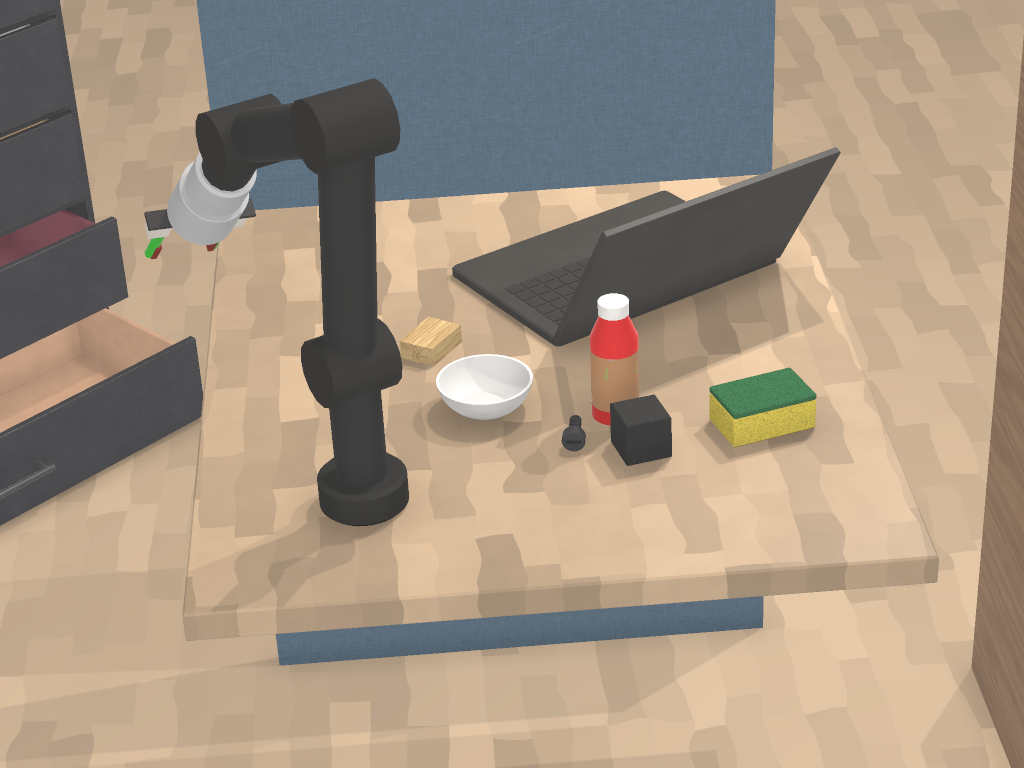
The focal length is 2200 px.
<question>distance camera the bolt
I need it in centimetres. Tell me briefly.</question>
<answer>About 211 centimeters.</answer>
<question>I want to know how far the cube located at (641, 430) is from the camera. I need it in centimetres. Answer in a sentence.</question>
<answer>The camera is 208 centimeters from the cube located at (641, 430).</answer>
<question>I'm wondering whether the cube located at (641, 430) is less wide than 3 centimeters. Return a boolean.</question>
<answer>False</answer>
